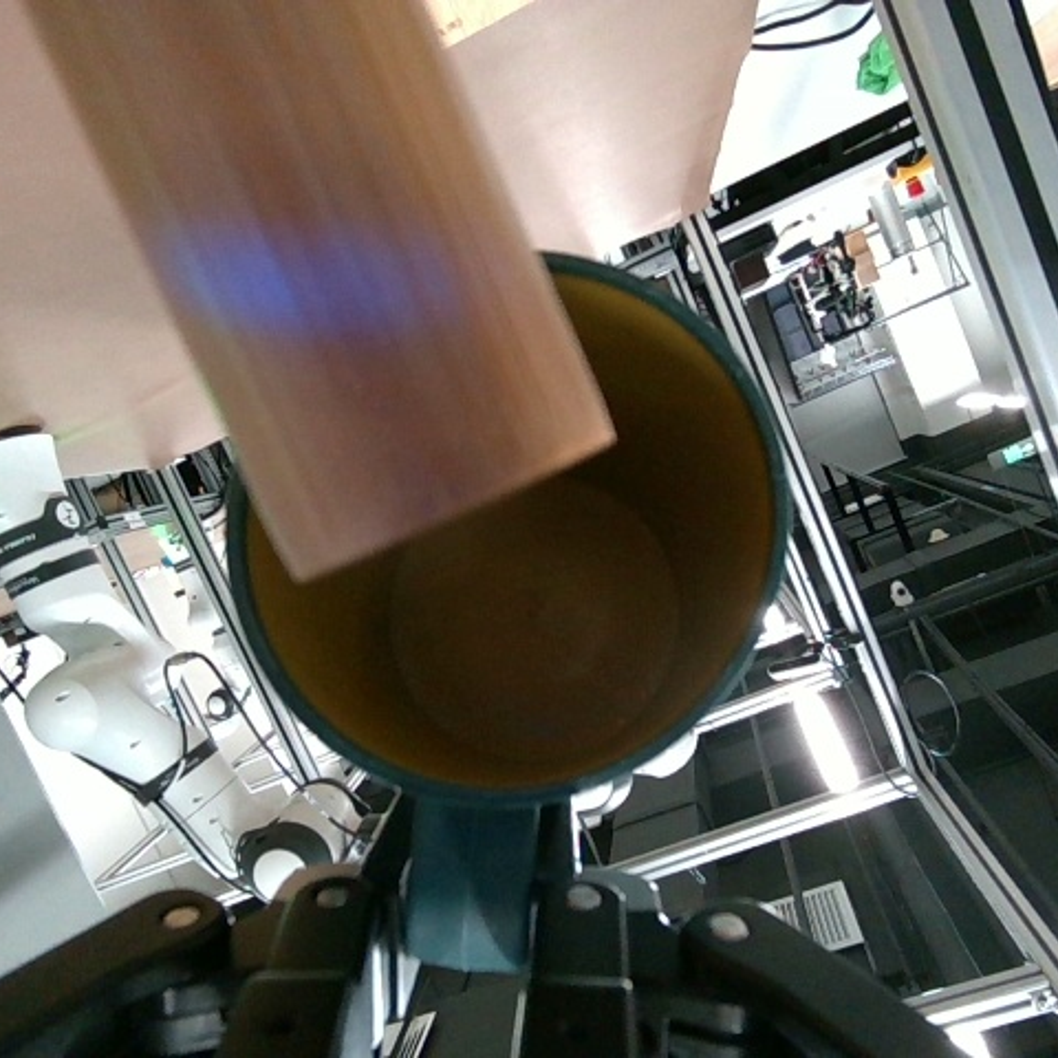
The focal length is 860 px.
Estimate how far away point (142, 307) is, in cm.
84.2
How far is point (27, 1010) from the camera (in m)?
0.092
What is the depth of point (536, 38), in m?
0.649
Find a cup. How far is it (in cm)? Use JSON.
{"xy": [516, 655], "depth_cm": 18.1}
